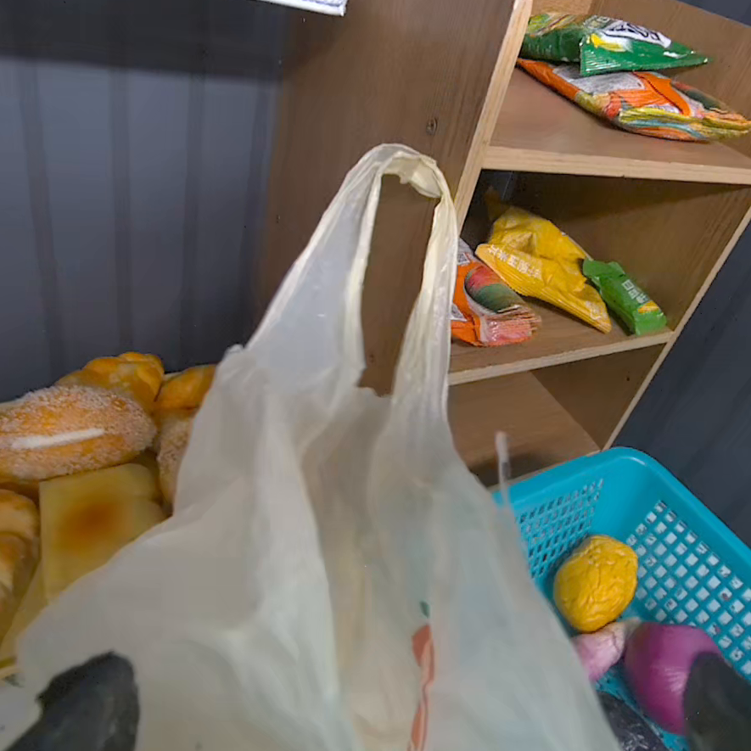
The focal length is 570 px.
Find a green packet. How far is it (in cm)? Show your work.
Location: (629, 302)
Opposite edges: (588, 259), (655, 331)
Span in the image = sqrt((655 - 588)^2 + (331 - 259)^2) = 98 px
Actual span: about 8.9 cm
Distance from the camera = focal length * actual span / span in the image = 570 * 8.9 / 98 = 51.8 cm
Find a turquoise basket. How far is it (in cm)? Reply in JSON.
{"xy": [708, 585], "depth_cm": 45.8}
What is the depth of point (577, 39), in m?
0.44
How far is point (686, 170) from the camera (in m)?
0.40
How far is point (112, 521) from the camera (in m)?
0.38
